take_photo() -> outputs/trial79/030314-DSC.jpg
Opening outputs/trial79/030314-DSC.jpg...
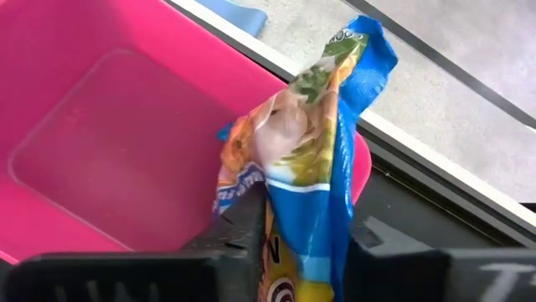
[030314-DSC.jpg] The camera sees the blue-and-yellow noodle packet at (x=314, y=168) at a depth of 0.078 meters.
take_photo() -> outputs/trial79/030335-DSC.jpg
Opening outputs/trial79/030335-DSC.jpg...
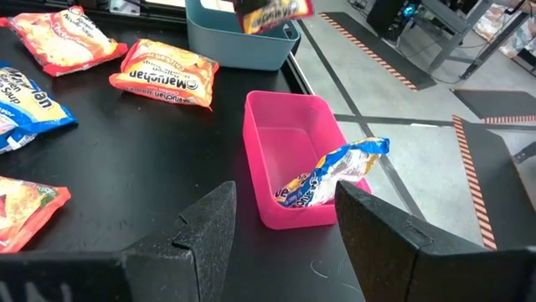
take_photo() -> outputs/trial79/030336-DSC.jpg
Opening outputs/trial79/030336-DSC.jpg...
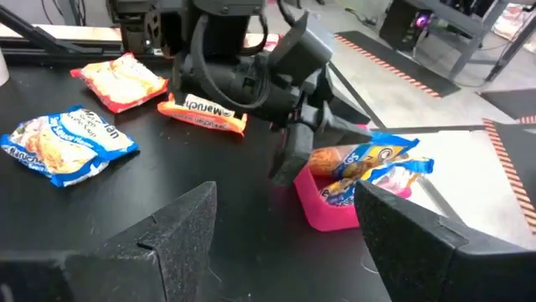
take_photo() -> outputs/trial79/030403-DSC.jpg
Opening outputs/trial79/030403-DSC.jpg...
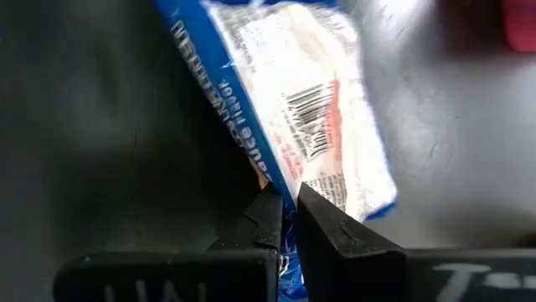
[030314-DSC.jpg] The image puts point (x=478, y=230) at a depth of 0.224 meters.
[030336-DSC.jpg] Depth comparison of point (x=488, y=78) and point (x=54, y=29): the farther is point (x=488, y=78).
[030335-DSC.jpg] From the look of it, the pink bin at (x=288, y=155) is 0.411 meters from the camera.
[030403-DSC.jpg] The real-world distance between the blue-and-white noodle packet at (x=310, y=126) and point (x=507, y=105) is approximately 0.259 meters.
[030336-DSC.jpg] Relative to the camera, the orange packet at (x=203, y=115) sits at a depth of 0.440 meters.
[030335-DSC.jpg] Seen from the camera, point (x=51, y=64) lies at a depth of 0.371 meters.
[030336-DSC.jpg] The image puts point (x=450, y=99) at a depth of 2.581 meters.
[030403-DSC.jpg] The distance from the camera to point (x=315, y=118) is 0.121 meters.
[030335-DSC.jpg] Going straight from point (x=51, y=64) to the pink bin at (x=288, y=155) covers 0.354 meters.
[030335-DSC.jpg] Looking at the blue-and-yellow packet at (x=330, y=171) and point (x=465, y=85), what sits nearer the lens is the blue-and-yellow packet at (x=330, y=171).
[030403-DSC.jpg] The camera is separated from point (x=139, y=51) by 0.143 meters.
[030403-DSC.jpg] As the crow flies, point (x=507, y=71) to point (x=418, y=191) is 0.169 meters.
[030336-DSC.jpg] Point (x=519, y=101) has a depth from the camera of 2.775 meters.
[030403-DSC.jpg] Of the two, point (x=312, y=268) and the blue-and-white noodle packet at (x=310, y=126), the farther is the blue-and-white noodle packet at (x=310, y=126).
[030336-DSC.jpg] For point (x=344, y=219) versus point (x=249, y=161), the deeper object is point (x=249, y=161).
